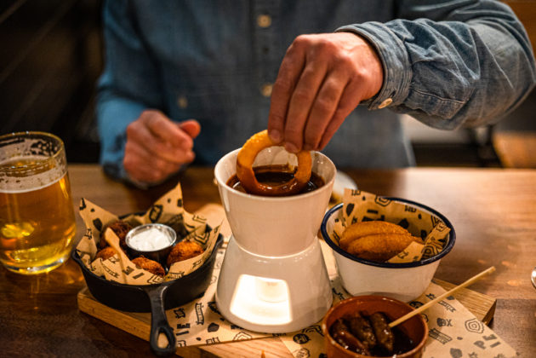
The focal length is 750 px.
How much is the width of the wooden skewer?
about 0.3 centimetres
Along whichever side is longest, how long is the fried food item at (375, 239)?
about 7.1 centimetres
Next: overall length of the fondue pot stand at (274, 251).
about 15.7 centimetres
